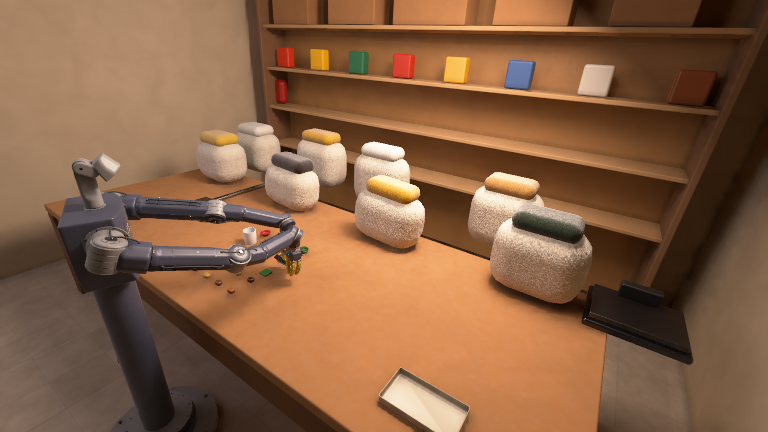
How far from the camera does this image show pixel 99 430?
1.91 meters

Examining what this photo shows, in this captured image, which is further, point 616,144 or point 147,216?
point 616,144

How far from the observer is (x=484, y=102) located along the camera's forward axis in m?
3.21

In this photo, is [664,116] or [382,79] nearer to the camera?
[664,116]

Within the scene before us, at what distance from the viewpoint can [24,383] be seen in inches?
84.13

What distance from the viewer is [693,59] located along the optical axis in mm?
2350

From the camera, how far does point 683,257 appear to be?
302.6 cm

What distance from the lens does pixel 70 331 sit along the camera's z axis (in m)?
2.53

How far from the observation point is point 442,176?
3578mm

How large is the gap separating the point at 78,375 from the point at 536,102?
391.6cm

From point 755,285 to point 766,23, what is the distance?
4.742ft

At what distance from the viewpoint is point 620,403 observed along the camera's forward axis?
7.325 ft

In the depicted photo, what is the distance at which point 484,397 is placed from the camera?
4.315 ft

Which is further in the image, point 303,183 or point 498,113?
point 498,113

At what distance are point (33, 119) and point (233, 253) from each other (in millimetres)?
2915

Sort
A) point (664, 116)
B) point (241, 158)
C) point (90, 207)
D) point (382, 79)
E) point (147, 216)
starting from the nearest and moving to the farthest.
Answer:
point (90, 207) < point (147, 216) < point (664, 116) < point (241, 158) < point (382, 79)

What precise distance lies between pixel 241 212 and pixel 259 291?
1.429 feet

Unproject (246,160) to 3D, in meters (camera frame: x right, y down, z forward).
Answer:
(-1.304, -0.527, 3.262)

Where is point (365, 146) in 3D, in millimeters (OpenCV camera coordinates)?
(-147, -551, 2725)

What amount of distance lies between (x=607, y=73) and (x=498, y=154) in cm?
106.3

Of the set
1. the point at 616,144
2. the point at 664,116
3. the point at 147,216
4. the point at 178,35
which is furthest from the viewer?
the point at 178,35

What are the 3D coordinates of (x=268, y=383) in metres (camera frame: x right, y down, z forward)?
(-0.489, 0.709, 1.455)

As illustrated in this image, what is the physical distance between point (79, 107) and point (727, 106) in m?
4.98
